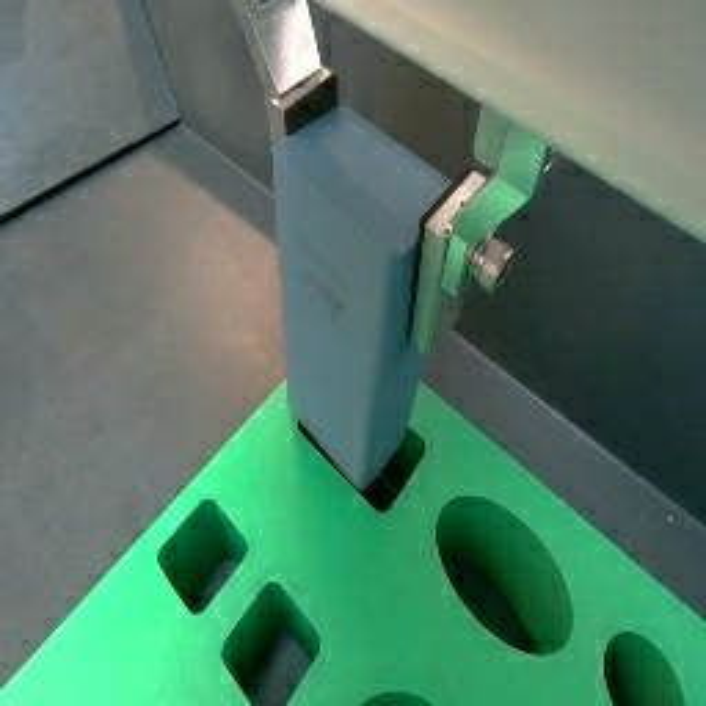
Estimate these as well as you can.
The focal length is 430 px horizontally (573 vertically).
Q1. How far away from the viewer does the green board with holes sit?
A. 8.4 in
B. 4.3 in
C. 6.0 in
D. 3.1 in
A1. A. 8.4 in

